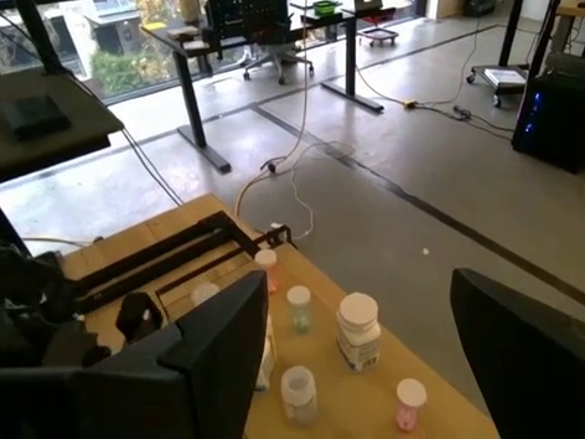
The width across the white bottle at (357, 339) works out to 0.04 m.
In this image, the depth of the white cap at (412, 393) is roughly 0.37 m.
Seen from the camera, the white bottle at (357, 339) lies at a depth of 0.41 m.
